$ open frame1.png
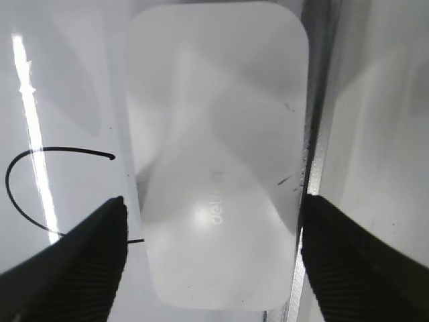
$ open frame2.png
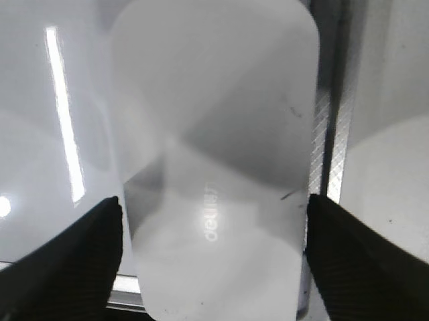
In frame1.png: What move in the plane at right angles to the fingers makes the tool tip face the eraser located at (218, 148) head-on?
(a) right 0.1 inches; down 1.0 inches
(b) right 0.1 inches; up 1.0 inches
b
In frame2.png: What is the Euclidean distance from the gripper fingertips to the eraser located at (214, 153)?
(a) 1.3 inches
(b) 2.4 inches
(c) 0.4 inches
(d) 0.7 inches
a
